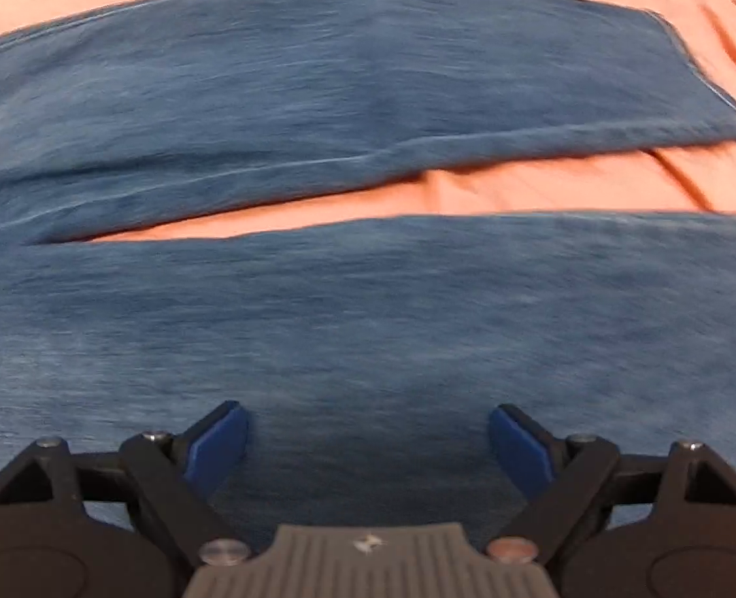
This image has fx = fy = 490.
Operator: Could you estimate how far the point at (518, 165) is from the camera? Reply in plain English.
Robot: The point at (518, 165) sits about 22.1 cm away.
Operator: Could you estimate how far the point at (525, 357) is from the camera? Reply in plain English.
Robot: The point at (525, 357) sits about 16.7 cm away.
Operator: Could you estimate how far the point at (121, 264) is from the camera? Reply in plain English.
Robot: The point at (121, 264) sits about 18.1 cm away.
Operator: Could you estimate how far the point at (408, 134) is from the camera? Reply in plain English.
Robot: The point at (408, 134) sits about 22.2 cm away.
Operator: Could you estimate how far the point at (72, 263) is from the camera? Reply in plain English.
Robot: The point at (72, 263) sits about 18.1 cm away.
